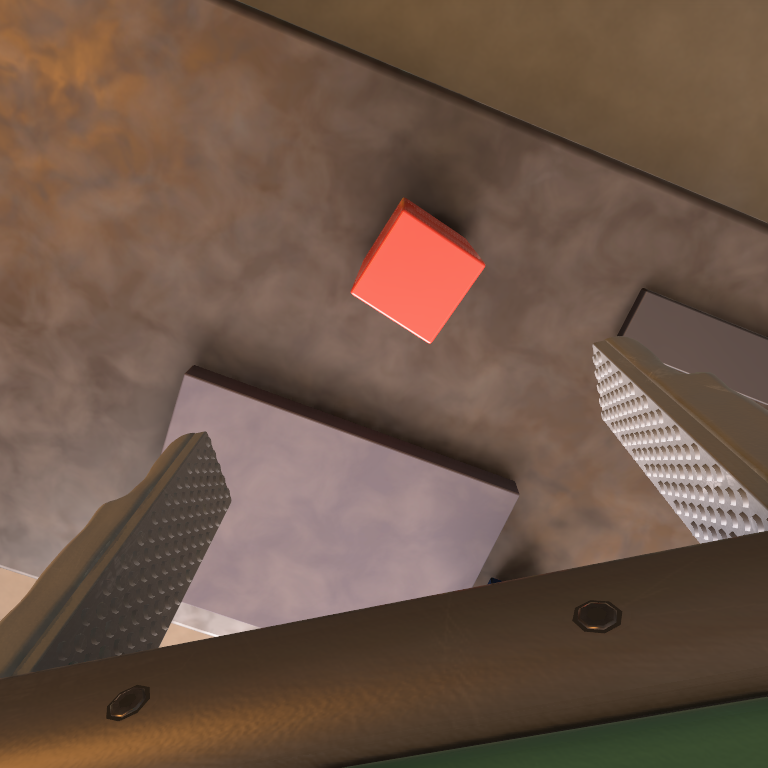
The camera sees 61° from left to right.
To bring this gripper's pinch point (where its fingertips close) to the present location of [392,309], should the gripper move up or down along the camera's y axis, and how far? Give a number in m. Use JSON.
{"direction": "up", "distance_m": 0.058}

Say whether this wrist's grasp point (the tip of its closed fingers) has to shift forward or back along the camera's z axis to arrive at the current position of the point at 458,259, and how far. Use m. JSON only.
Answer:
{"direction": "forward", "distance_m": 0.199}

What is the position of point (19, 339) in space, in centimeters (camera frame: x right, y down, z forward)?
(-30.9, -3.8, 54.6)

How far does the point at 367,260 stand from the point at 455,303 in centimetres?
7.1

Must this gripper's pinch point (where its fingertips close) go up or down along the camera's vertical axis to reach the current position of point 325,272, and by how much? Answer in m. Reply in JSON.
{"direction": "up", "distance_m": 0.102}

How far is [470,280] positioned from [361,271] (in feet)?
0.23

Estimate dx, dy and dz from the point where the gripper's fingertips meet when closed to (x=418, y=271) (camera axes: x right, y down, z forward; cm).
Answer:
(1.5, -8.0, 20.3)

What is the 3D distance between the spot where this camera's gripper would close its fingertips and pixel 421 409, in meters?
0.37

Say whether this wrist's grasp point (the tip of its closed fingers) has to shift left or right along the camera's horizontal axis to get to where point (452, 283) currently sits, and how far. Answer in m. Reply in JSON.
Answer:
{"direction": "right", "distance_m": 0.036}

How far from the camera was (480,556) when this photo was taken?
0.57 metres

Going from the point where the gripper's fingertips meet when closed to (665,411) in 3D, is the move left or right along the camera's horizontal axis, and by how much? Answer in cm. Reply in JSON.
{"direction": "right", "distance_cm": 5.0}

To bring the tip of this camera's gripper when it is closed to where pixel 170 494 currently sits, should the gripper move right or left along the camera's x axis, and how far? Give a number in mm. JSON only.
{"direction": "left", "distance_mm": 57}

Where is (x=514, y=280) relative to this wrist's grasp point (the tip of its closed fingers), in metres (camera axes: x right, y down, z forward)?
(0.099, -0.095, 0.332)

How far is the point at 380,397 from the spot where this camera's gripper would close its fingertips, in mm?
369

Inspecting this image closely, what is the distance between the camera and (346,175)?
1.624ft

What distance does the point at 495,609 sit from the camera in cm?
6.9

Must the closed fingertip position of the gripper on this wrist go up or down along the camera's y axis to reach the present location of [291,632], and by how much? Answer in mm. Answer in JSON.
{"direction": "down", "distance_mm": 17}

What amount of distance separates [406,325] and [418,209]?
10.9 cm

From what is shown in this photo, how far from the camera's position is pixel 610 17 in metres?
0.82

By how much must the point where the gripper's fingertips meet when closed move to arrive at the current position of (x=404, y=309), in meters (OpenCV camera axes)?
(0.007, -0.058, 0.210)
